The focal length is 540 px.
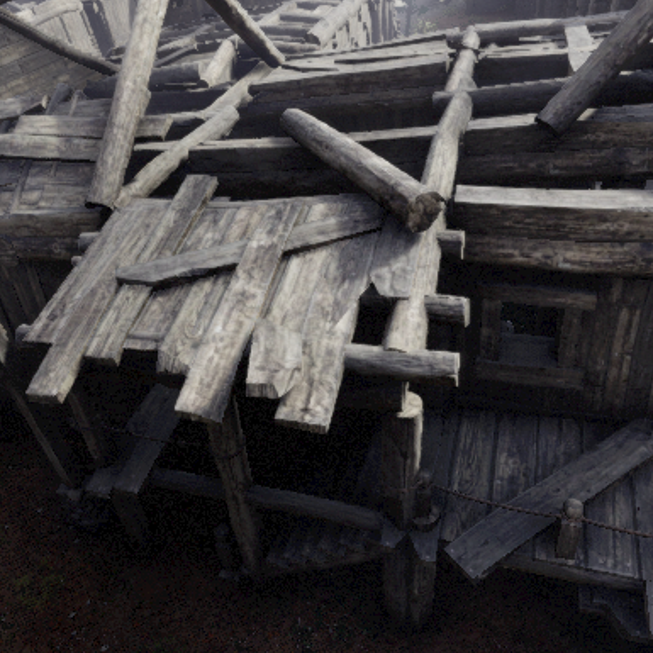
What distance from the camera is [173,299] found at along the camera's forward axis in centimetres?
638

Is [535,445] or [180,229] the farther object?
[535,445]

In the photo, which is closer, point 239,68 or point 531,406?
point 531,406

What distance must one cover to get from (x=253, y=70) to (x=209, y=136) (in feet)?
13.6

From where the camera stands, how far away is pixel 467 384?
8213mm

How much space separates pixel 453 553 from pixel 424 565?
367mm

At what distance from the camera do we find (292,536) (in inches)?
316

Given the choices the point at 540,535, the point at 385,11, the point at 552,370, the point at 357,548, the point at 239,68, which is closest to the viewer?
the point at 540,535

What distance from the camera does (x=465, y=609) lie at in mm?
8311

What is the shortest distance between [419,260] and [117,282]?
3662mm

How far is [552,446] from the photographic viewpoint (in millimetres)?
7645

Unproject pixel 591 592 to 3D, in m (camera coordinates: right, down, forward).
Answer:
(3.05, 3.14, 6.49)

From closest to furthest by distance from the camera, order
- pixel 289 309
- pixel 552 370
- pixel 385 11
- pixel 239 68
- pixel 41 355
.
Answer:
1. pixel 289 309
2. pixel 552 370
3. pixel 41 355
4. pixel 239 68
5. pixel 385 11

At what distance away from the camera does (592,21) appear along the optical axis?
42.8 feet

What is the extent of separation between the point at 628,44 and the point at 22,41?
11.9 metres

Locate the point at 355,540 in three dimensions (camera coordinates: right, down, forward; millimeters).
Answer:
(375, 2911, 7165)

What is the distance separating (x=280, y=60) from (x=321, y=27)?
1.87 m

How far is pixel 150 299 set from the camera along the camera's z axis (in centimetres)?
645

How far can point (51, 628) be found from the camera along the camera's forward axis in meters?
8.24

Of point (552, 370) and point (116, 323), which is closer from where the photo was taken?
point (116, 323)

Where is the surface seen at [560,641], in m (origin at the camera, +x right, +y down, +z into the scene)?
(3.36, 4.61, 7.92)

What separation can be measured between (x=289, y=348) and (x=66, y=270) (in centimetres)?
560

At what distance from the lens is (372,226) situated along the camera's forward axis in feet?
21.9
